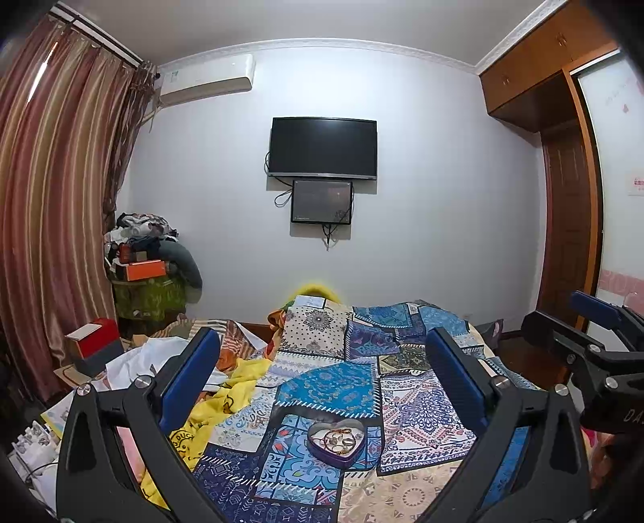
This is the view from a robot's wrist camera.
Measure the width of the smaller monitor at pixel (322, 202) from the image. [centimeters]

39.8 centimeters.

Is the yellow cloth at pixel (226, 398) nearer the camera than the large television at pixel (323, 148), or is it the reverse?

The yellow cloth.

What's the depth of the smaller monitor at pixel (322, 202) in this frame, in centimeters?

159.8 centimeters.

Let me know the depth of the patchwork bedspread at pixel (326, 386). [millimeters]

515 millimeters.

